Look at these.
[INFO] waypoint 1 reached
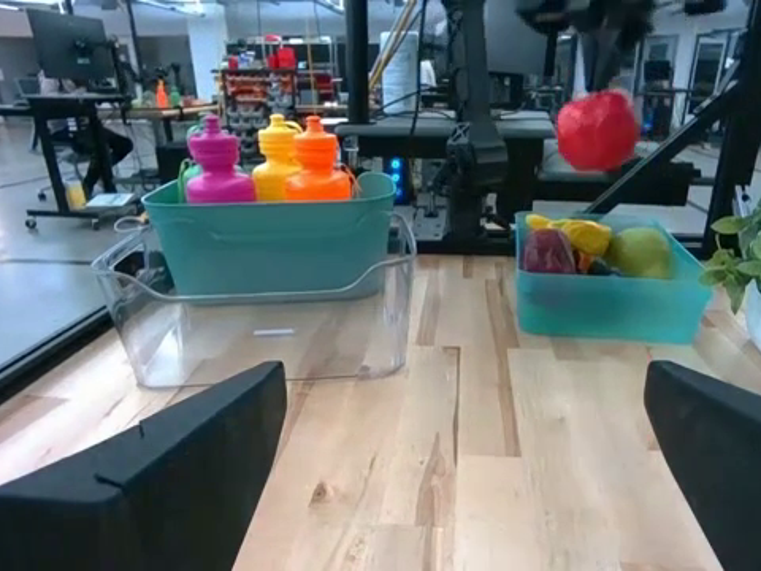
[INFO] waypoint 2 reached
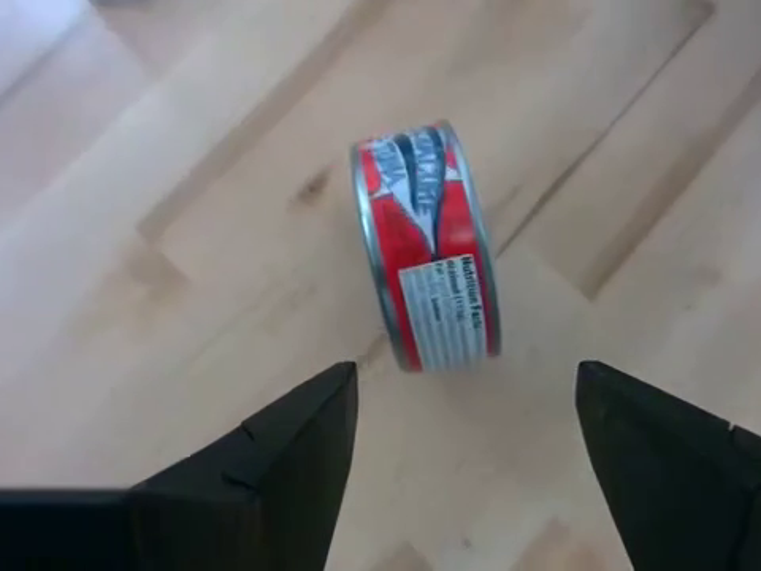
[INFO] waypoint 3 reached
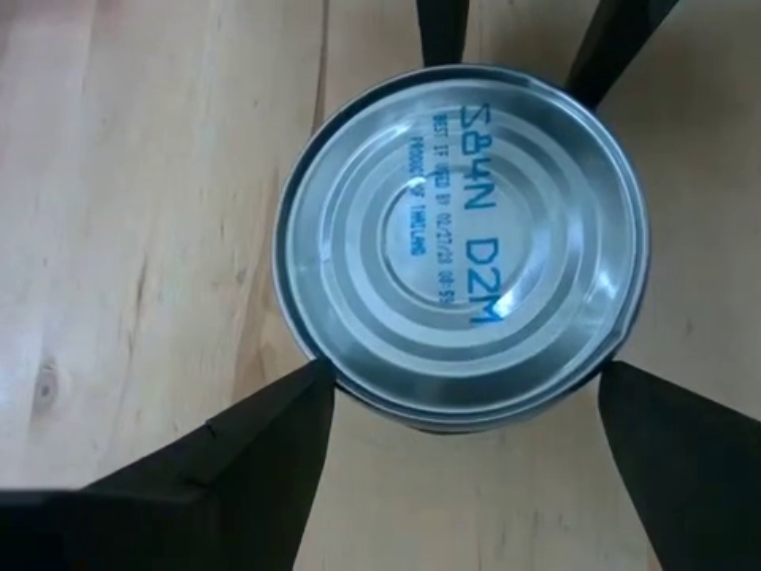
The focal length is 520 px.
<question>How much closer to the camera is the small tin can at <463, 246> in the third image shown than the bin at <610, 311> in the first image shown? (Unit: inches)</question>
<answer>15.7 inches.</answer>
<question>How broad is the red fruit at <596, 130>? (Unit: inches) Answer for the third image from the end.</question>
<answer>2.9 inches.</answer>
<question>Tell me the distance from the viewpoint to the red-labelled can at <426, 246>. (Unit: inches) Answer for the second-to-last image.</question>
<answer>5.7 inches.</answer>
